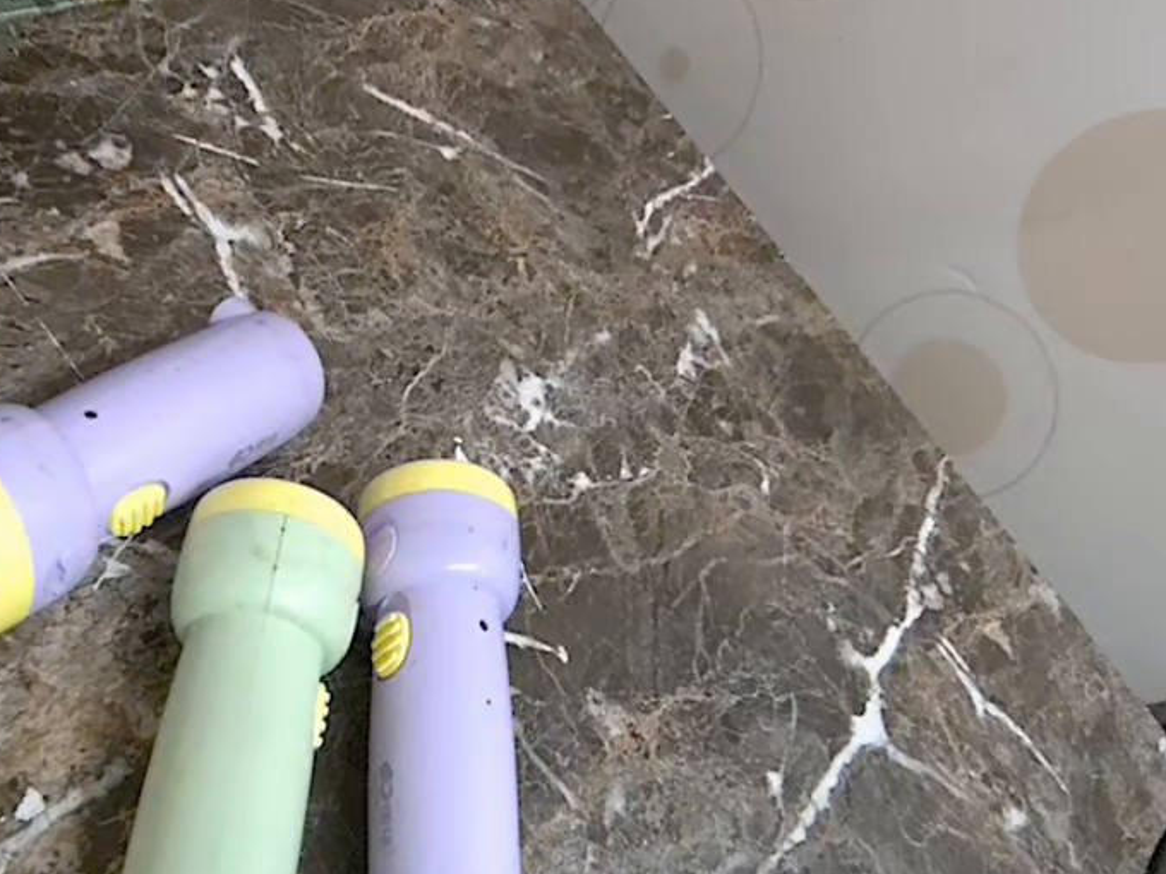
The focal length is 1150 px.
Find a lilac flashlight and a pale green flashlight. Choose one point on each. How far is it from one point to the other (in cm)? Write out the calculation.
Lilac flashlight: pixel (438, 708), depth ~ 28.2 cm
Pale green flashlight: pixel (223, 780), depth ~ 24.7 cm
Difference across the image ~ 4.8 cm
Depth difference = 28.2 - 24.7 = 3.5 cm
Total distance = sqrt(difference across the image**2 + depth difference**2) = sqrt(4.8**2 + 3.5**2) = 5.9 cm
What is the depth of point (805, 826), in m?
0.368
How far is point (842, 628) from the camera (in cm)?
42.7
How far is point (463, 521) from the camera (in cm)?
30.2
